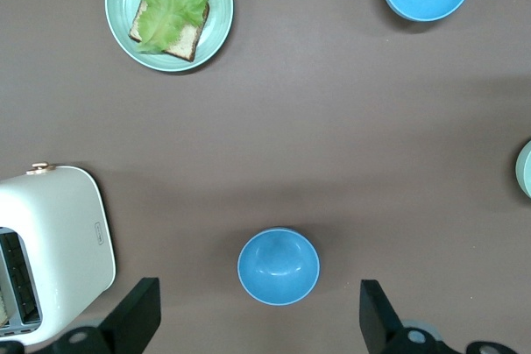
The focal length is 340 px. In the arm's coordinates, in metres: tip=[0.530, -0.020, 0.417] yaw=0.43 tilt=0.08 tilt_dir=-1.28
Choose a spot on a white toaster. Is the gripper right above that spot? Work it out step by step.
White toaster: at (57, 259)
Where the gripper would land: (280, 153)
Offset right in the image ≈ -0.299 m
Offset up in the image ≈ -0.116 m
Image right, in the arm's axes = (cos(yaw), sin(yaw)) = (cos(0.43), sin(0.43)) = (0.909, 0.417)
Image up, in the arm's axes = (-sin(yaw), cos(yaw)) = (-0.417, 0.909)
Move = offset right * image right + offset up * image up = -0.299 * (0.909, 0.417) + (-0.116) * (-0.417, 0.909) = (-0.223, -0.230) m
Target = tip + move = (0.530, -0.020) + (-0.223, -0.230) = (0.307, -0.250) m
Distance to move = sqrt((-0.223)^2 + (-0.230)^2) = 0.320 m
Lined up (within 0.02 m)? 0.320 >= 0.02, so no
